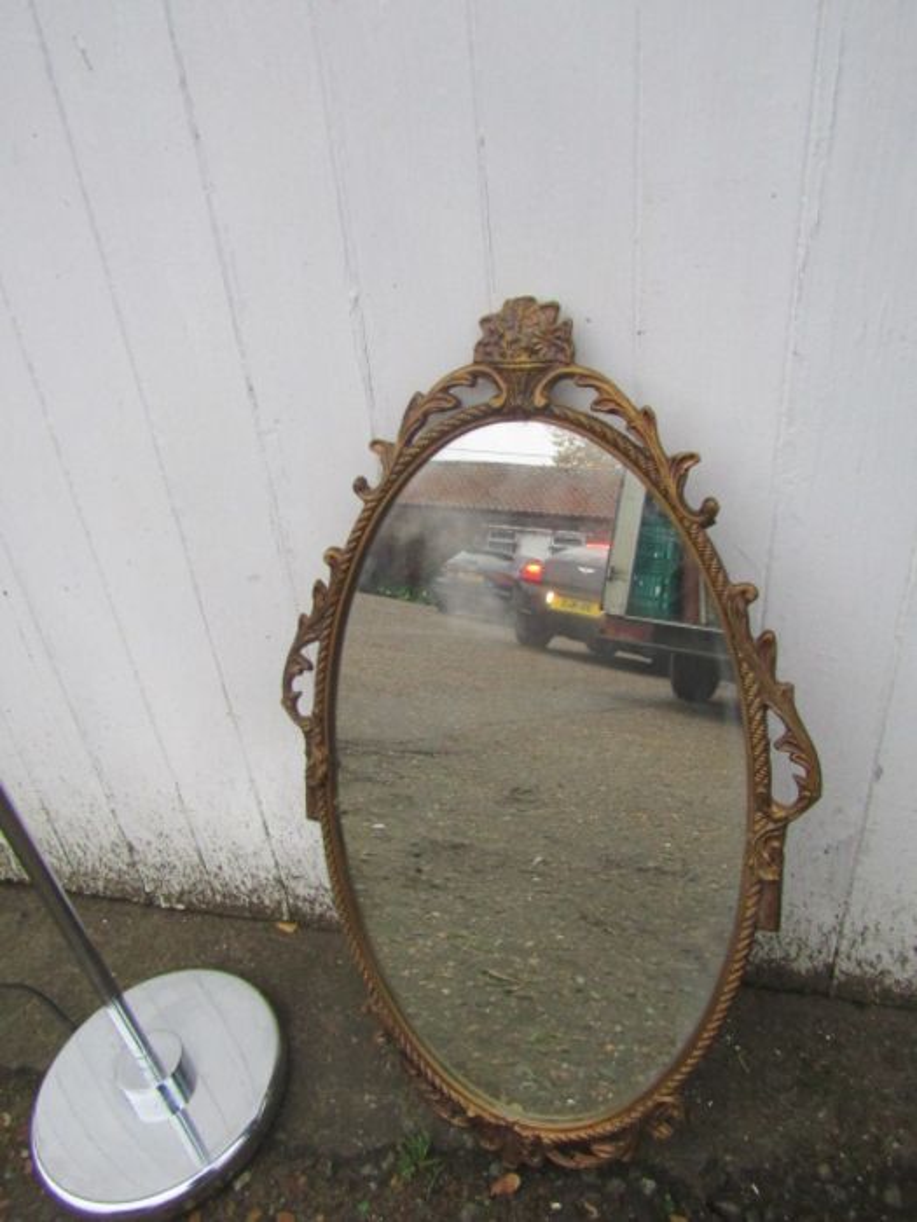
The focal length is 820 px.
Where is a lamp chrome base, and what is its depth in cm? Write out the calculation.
Position in the image: (166, 1116)
Endpoints: (53, 1196), (266, 1002)
Size in pixels = √((266 − 53)² + (1196 − 1002)²) = 288 px
Physical size ≈ 27.3 cm
Distance from the camera = focal length × physical size / size in pixels = 820 × 27.3 / 288 = 77.7 cm
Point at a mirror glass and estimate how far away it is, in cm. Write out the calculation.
Position in the image: (540, 772)
Endpoints: (514, 426), (566, 1118)
Size in pixels = √((566 − 514)² + (1118 − 426)²) = 694 px
Physical size ≈ 54.4 cm
Distance from the camera = focal length × physical size / size in pixels = 820 × 54.4 / 694 = 64.3 cm
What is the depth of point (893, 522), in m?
0.613
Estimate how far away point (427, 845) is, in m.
0.712
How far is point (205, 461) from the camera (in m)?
0.744
